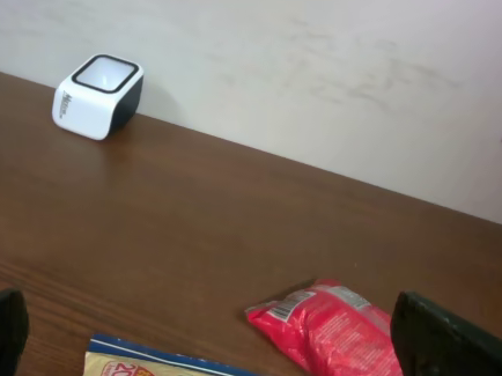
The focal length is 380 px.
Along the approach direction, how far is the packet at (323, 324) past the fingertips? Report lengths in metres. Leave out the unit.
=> 0.136
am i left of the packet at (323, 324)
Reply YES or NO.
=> YES
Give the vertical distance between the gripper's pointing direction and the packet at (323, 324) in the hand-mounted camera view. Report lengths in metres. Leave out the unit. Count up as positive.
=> -0.150
